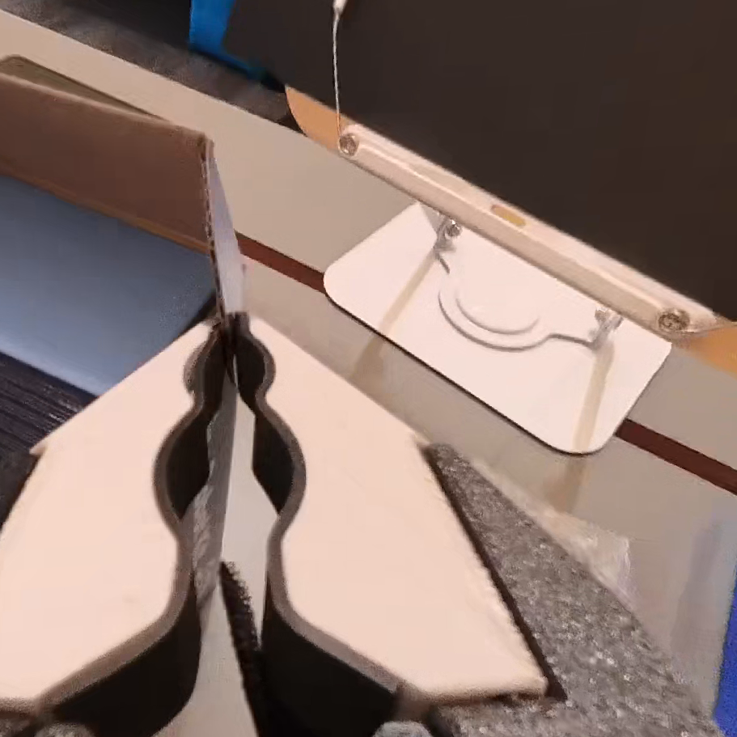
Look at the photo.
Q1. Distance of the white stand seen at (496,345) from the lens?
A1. around 48.9 centimeters

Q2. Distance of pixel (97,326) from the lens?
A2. around 14.4 centimeters

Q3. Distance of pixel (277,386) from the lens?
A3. around 10.8 centimeters

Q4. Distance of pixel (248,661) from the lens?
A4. around 31.3 centimeters

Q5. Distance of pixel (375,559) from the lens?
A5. around 7.8 centimeters

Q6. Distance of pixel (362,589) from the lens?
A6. around 7.4 centimeters

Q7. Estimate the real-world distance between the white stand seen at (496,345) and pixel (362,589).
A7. around 42.5 centimeters

